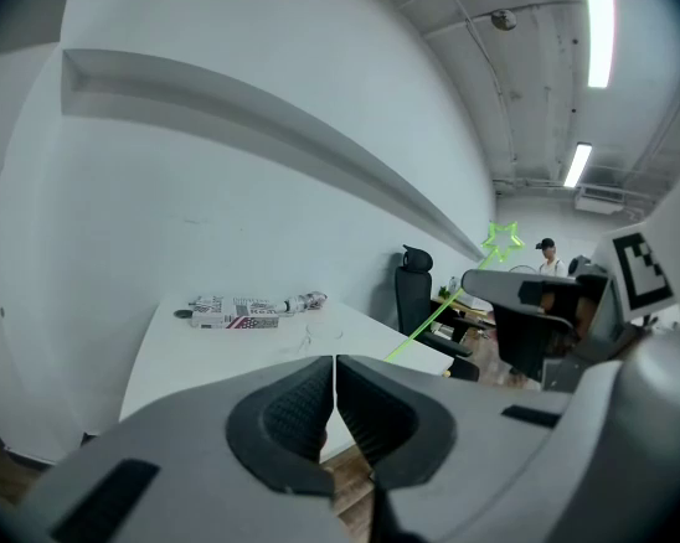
Pixel x=467, y=243 sits 96.7 inches from the camera.
Depth-wise, of pixel x=413, y=311 and pixel x=181, y=221, the nearer is pixel x=181, y=221.
Pixel x=413, y=311 and pixel x=236, y=120 are 54.2 inches apart.
Of pixel x=178, y=160 and pixel x=236, y=120, the one in front from the camera's view is pixel x=178, y=160.
